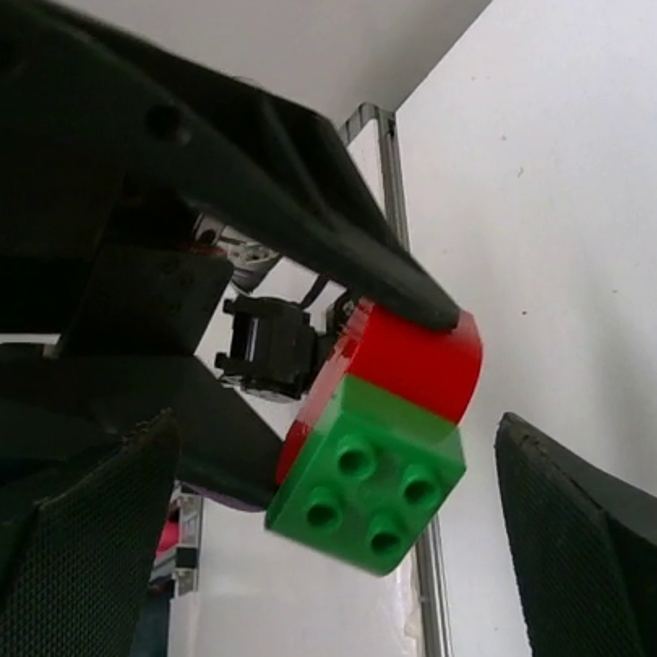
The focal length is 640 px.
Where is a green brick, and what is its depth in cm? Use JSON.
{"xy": [380, 463], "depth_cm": 13.8}
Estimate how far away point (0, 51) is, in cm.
11.9
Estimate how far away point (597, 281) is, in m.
0.411
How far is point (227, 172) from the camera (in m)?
0.140
